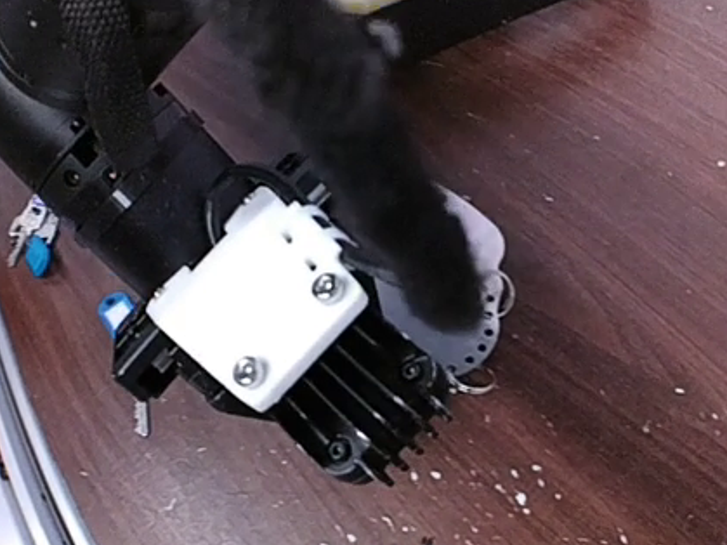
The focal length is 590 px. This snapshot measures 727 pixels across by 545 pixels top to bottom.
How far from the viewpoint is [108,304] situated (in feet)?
1.168

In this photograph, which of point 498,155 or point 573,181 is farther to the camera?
point 498,155

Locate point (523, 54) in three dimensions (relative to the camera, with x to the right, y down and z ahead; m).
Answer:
(0.112, -0.157, 0.392)

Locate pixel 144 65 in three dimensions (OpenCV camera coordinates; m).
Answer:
(-0.050, -0.047, 0.123)

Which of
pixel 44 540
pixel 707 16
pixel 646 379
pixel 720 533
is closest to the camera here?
pixel 720 533

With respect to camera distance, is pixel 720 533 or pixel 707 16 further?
pixel 707 16

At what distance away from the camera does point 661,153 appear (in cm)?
31.9

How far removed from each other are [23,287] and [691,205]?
1.485 ft

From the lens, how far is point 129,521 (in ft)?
0.908

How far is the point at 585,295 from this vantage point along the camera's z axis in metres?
0.283

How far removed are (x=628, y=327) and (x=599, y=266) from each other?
0.038 meters

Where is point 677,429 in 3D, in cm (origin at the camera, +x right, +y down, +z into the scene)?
(14.3, 7.1, 23.6)

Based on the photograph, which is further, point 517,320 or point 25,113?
point 517,320

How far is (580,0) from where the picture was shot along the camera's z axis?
41.5 cm

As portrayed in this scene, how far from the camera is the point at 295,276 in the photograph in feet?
0.457

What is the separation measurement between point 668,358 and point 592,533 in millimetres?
93

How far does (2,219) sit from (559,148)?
1.459 feet

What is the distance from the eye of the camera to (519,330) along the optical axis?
0.926 feet

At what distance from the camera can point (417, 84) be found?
398 millimetres

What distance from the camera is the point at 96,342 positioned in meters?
0.346

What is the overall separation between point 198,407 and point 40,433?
4.64 inches

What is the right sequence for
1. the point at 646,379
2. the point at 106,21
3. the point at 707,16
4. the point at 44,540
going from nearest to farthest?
the point at 106,21
the point at 646,379
the point at 44,540
the point at 707,16

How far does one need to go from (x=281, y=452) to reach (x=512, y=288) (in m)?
0.143
